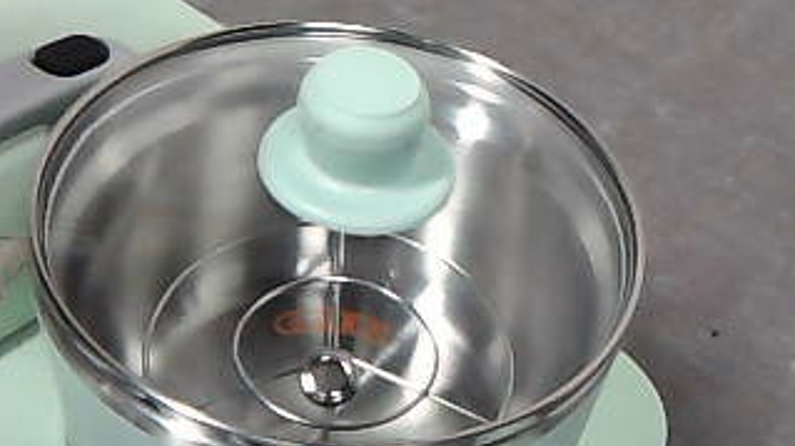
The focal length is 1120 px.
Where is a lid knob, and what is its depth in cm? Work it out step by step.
Location: (355, 160)
Edge pixels: (316, 223), (417, 75)
Apparent size = sqrt((417 - 316)**2 + (223 - 75)**2) = 179 px
Physical size ~ 4.3 cm
Distance = focal length * physical size / apparent size = 1120 * 4.3 / 179 = 26.9 cm
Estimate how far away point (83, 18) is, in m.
0.41
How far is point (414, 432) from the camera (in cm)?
33.2
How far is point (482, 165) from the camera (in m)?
0.34
